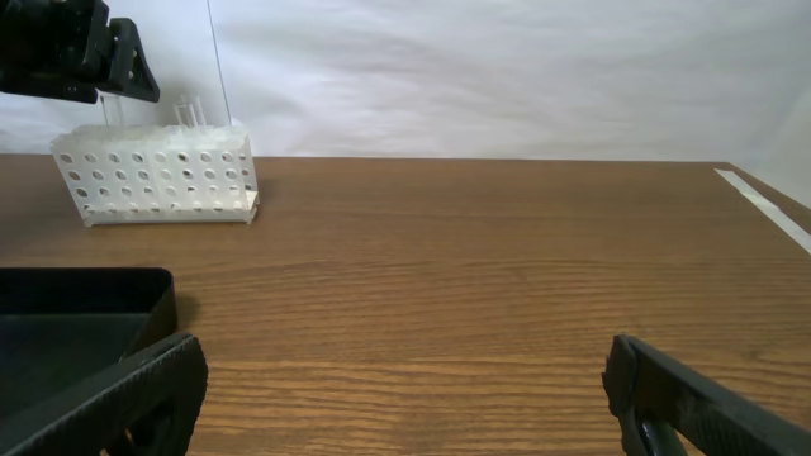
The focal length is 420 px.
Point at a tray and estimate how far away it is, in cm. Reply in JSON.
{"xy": [76, 331], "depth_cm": 31.9}
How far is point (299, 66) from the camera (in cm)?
55.9
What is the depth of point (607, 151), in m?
0.636
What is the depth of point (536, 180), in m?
0.576
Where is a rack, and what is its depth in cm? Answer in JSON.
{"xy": [160, 171], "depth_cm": 41.5}
